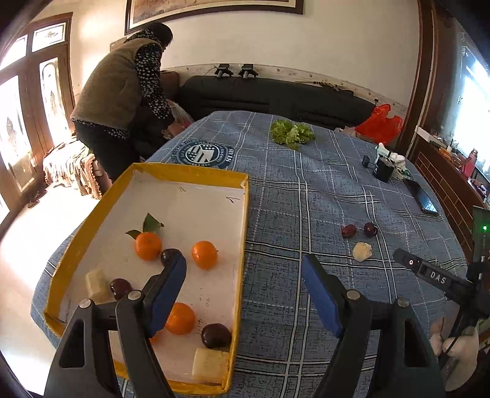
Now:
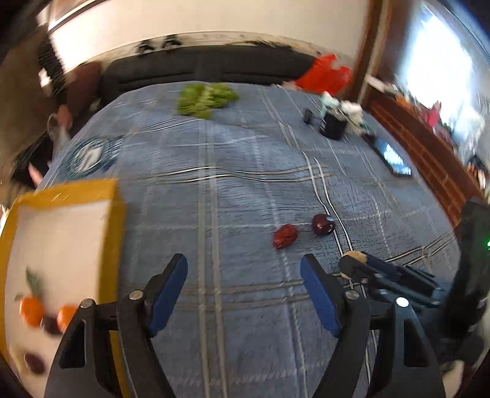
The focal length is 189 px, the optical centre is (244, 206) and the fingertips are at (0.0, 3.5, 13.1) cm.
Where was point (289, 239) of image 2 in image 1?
[351, 233]
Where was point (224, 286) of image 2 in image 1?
[313, 250]
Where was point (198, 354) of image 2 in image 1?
[295, 286]
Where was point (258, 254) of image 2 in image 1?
[333, 238]
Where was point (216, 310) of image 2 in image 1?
[309, 262]
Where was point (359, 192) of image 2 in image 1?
[395, 216]
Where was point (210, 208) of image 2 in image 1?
[305, 208]
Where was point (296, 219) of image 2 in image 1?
[355, 224]
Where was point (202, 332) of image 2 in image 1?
[299, 273]
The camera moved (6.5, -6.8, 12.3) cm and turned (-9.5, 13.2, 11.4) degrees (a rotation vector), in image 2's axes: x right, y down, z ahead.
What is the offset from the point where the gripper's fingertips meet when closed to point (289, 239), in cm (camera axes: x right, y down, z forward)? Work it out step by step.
Same point in image 1: (351, 233)
Lens distortion: noticeable, but triangulation still works here
With the camera's turn undone = (351, 233) rotated by (9.5, -13.2, -11.4) degrees = (299, 185)
Shift in y = 185 - 239 = -54 px
Pixels from centre = 185 - 206 = -21 px
Depth = (focal length * move down - pixels from centre * move ahead) / shift = (189 * (-6.8) - (-21) * 12.3) / (-54) = (-1285.2 - (-258.3)) / (-54) = -1026.9 / (-54) = 19.0 cm
Right of the camera: about 4.7 cm
Down from the camera: about 3.5 cm
Offset = (right, down, depth) - fingertips = (4.7, 3.5, 19.0) - (0.0, 3.5, 13.1) = (4.7, 0.0, 5.9) cm
Between the fingers? no
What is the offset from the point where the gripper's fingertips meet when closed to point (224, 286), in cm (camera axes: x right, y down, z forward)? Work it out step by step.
Same point in image 1: (313, 250)
Lens distortion: small
With the camera's turn undone = (313, 250) rotated by (9.5, -13.2, -11.4) degrees = (270, 207)
Shift in y = 207 - 286 = -79 px
Pixels from centre = 207 - 206 = 1 px
Depth = (focal length * move down - pixels from centre * move ahead) / shift = (189 * (-6.8) - 1 * 12.3) / (-79) = (-1285.2 - 12.3) / (-79) = -1297.5 / (-79) = 16.4 cm
Right of the camera: about -1.9 cm
Down from the camera: about 7.5 cm
Offset = (right, down, depth) - fingertips = (-1.9, 7.5, 16.4) - (0.0, 3.5, 13.1) = (-1.9, 4.0, 3.3) cm
Between the fingers? no
